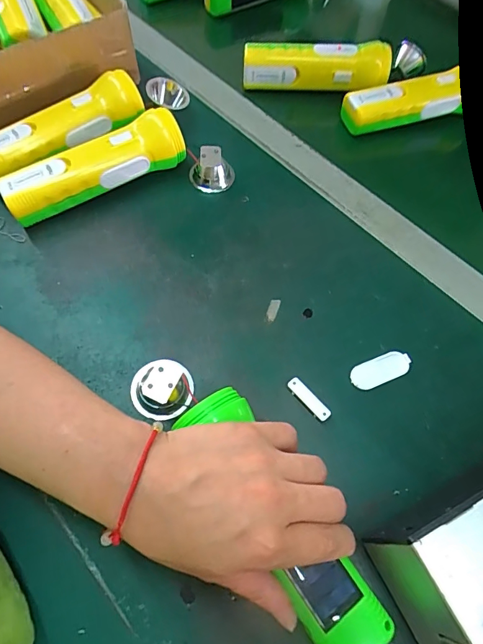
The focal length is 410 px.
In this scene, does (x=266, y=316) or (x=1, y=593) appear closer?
(x=1, y=593)

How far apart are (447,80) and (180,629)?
0.587 meters

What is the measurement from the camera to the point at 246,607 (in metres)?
0.250

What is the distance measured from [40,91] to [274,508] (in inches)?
17.73

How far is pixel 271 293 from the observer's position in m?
0.357

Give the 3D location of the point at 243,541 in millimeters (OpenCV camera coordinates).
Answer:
(1, 105, 196)

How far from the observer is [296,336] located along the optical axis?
33.9cm

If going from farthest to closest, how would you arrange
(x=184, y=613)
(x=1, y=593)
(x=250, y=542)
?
(x=184, y=613) > (x=1, y=593) > (x=250, y=542)

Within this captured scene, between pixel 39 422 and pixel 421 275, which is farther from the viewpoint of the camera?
pixel 421 275

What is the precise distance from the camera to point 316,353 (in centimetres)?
33.0

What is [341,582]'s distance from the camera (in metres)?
0.230

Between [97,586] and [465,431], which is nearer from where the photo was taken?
[97,586]

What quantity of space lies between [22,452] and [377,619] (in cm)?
21.1

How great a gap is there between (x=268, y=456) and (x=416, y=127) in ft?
1.486

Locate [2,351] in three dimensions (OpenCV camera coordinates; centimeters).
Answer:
(-13.9, 1.7, 23.8)

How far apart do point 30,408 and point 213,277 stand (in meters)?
0.189

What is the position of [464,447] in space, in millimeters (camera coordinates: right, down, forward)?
(165, 92, 303)

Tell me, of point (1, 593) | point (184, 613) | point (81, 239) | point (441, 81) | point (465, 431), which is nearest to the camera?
point (1, 593)

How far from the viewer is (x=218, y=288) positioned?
35.6 cm

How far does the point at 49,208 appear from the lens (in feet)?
1.191

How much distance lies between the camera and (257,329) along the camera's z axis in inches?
13.34

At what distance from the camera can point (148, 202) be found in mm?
397

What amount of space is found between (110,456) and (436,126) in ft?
1.715
